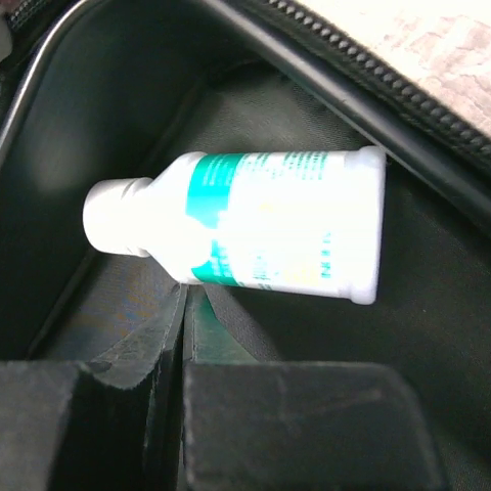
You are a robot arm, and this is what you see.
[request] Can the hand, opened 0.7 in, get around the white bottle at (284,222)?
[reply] no
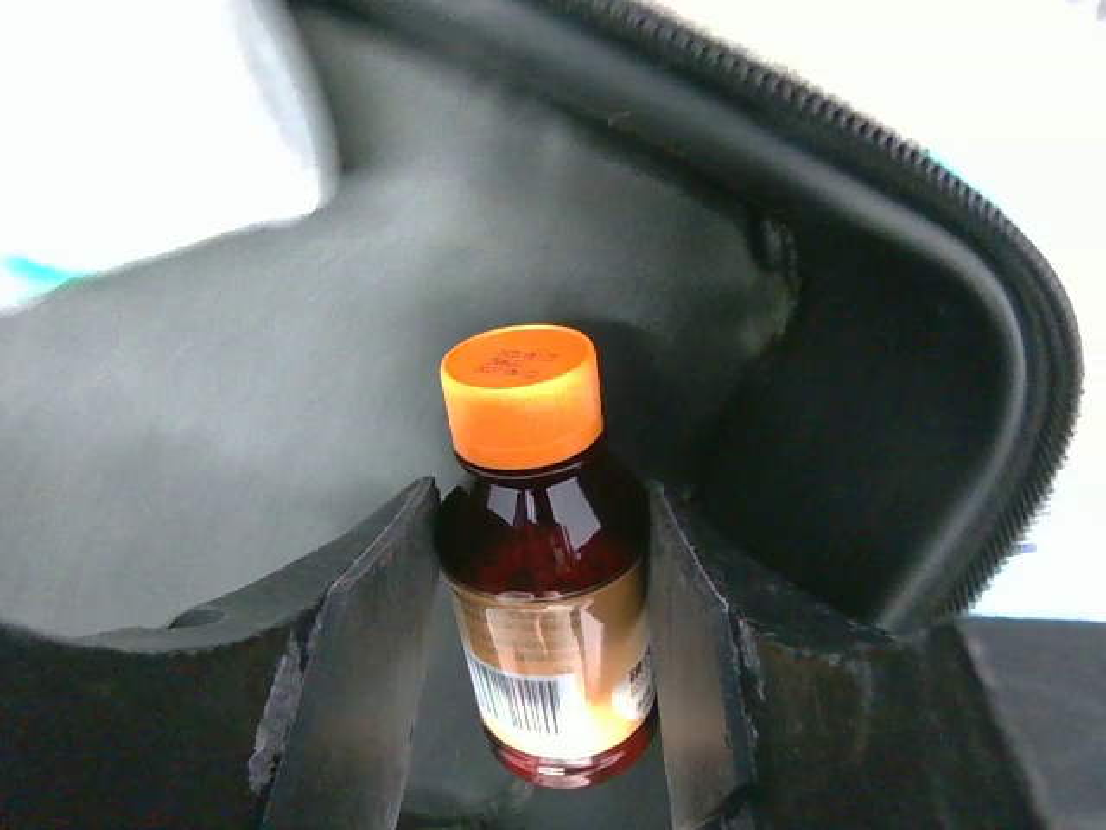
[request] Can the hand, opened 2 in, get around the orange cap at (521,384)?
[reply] yes
